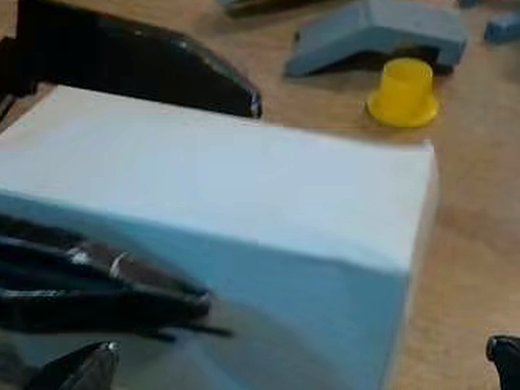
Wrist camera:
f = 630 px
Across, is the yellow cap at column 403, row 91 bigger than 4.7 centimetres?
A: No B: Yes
A: No
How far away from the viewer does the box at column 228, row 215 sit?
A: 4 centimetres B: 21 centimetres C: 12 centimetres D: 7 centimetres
C: 12 centimetres
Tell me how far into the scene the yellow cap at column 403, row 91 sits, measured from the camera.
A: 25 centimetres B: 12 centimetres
A: 25 centimetres
